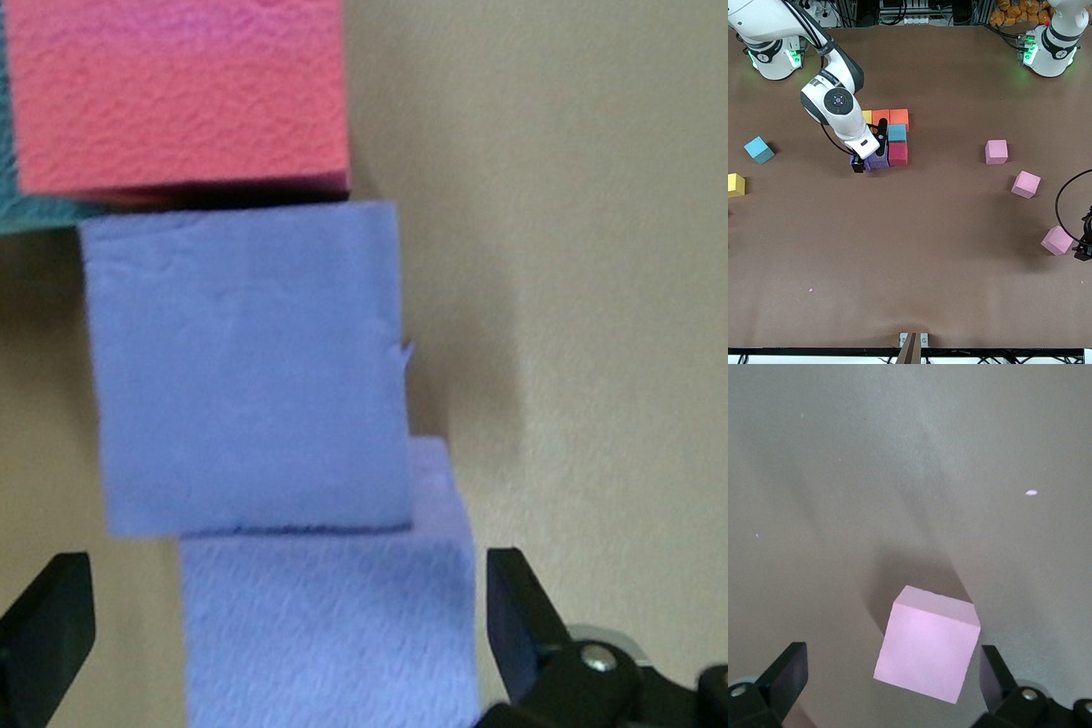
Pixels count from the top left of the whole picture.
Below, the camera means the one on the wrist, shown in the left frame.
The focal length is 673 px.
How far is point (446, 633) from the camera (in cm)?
12.3
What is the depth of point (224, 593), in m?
0.125
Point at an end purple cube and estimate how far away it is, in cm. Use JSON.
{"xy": [333, 624], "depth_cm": 12.4}
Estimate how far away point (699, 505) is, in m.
0.182
